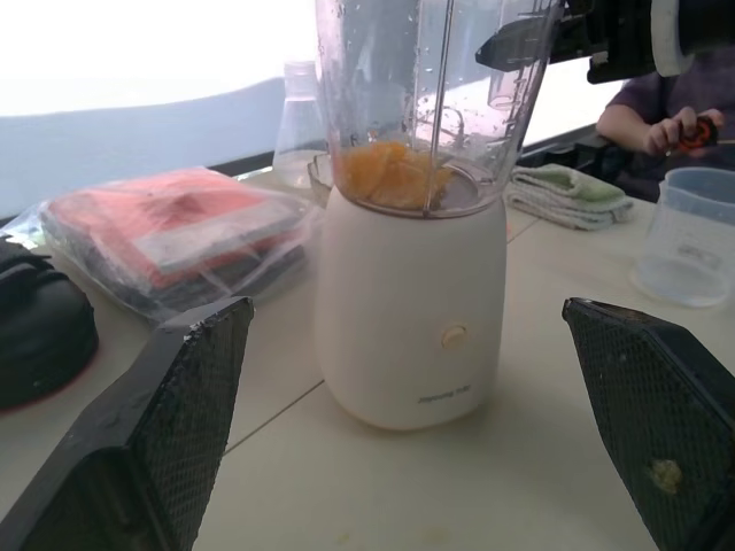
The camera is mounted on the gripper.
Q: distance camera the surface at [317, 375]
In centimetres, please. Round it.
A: 35 centimetres
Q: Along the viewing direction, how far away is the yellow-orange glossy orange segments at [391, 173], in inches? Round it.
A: 9 inches
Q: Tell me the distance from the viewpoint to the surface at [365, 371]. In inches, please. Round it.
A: 11 inches
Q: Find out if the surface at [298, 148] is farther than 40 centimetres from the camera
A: yes
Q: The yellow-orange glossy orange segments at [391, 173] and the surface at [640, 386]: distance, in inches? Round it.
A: 7 inches
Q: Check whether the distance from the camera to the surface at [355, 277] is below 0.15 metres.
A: no
